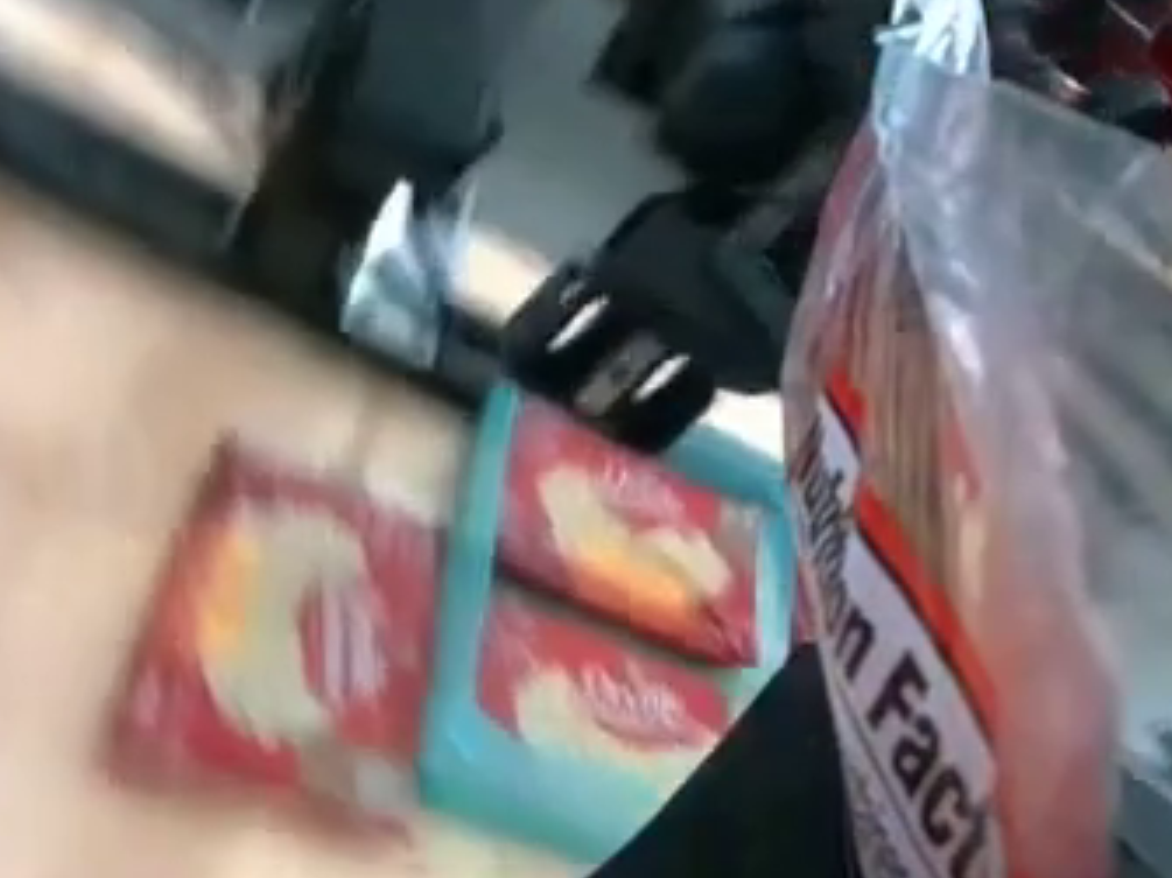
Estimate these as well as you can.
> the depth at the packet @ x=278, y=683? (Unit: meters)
0.409 m.
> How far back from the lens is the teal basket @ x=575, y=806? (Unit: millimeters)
461 mm.
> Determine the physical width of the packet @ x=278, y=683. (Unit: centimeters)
10.2 cm.
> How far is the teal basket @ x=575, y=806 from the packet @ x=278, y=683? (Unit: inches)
5.0 in.
